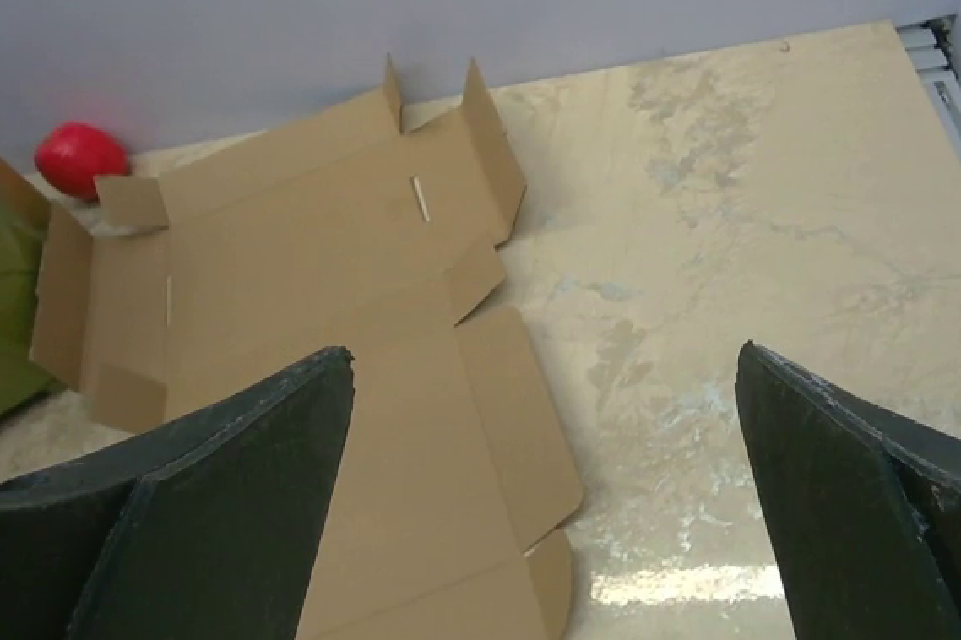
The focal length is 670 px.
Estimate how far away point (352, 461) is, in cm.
49.0
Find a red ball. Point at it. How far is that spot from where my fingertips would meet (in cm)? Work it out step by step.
Where the fingertips would meet: at (540, 358), depth ≈ 14.9 cm
Red ball: at (78, 154), depth ≈ 66.2 cm
Forward = object depth − fingertip depth = 66.2 − 14.9 = 51.3 cm
Right of the fingertips ≈ -47.2 cm
Down from the fingertips ≈ -14.3 cm
Straight-line distance = √(forward² + right² + down²) = √(51.3² + (-47.2)² + (-14.3)²) = 71.2 cm
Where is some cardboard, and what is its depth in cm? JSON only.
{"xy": [336, 227], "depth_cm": 61.7}
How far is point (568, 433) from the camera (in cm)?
47.0
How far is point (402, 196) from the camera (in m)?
0.622
